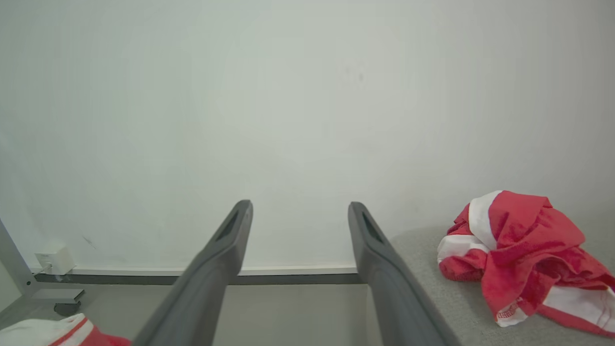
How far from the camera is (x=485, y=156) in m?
0.597

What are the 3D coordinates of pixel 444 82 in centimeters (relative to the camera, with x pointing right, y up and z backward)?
(29.7, 19.7, -55.0)

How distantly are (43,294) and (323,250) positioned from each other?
0.863 metres

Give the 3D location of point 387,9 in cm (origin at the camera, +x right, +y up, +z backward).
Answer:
(16.0, 32.9, -51.4)

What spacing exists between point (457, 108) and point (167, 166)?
729 mm

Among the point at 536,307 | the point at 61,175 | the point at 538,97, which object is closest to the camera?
the point at 536,307

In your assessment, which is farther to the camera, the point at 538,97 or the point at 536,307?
the point at 538,97

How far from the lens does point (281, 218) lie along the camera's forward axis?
684 millimetres

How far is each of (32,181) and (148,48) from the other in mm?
576

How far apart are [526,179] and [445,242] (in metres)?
0.483

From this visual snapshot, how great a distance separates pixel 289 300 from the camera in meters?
0.696

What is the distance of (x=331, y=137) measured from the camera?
23.76 inches

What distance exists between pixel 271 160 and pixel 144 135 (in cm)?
33.2

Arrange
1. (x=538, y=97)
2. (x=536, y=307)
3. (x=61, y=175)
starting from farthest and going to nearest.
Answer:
(x=61, y=175), (x=538, y=97), (x=536, y=307)

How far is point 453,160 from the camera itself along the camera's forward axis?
0.605 meters

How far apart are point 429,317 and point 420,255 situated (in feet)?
1.153

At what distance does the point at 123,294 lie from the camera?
29.15 inches

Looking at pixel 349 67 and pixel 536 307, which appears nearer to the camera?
pixel 536 307

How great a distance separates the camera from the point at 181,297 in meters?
0.061

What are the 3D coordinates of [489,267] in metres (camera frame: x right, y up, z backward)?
(0.200, -0.104, -0.259)

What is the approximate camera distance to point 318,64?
0.554 m

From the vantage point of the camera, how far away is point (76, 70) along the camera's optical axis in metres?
0.580

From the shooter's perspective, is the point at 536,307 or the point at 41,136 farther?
the point at 41,136
